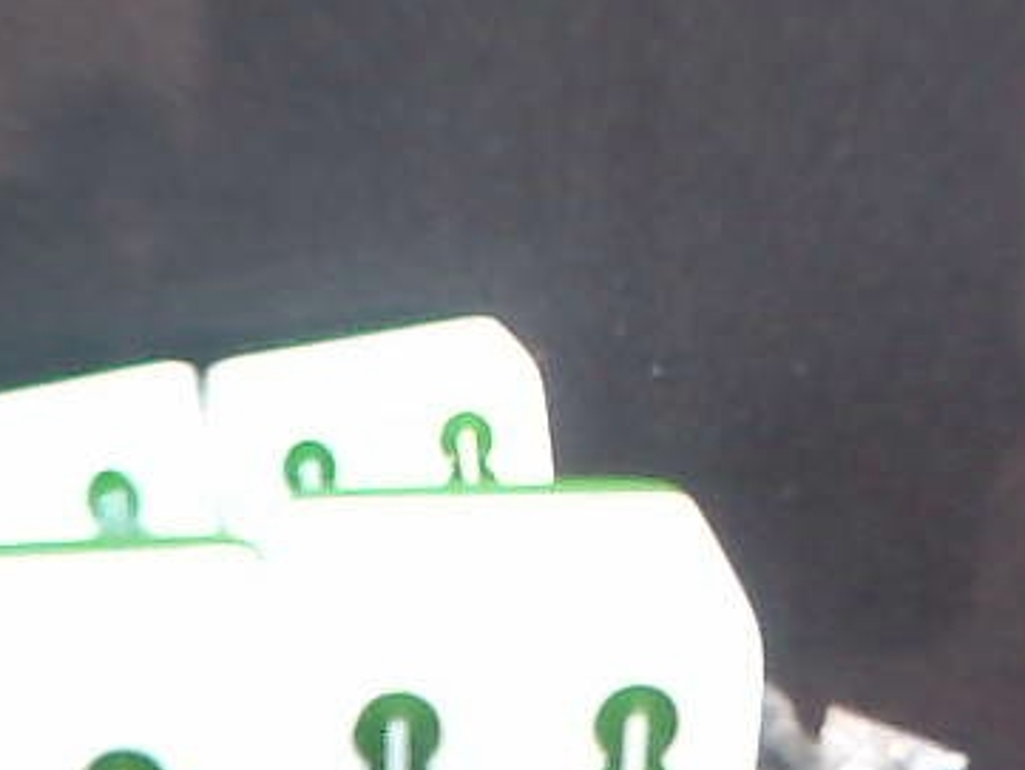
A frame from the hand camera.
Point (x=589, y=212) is 0.0 centimeters above the table.
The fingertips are 5.3 centimeters off the table.
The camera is 14.0 centimeters above the table.
